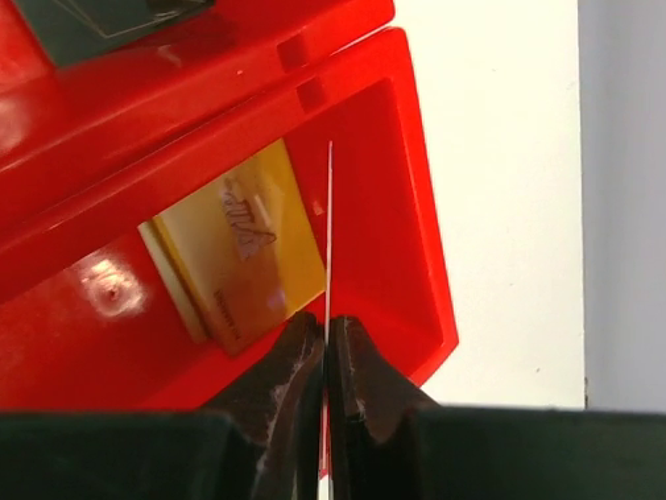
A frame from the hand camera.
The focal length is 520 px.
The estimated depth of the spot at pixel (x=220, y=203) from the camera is 18.6 cm.
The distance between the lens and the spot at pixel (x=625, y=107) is 37.9 cm.
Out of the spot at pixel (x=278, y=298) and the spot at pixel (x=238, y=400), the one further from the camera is the spot at pixel (x=278, y=298).
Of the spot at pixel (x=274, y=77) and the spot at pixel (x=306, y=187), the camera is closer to the spot at pixel (x=274, y=77).
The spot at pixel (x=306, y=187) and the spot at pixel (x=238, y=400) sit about 13.4 cm from each other.
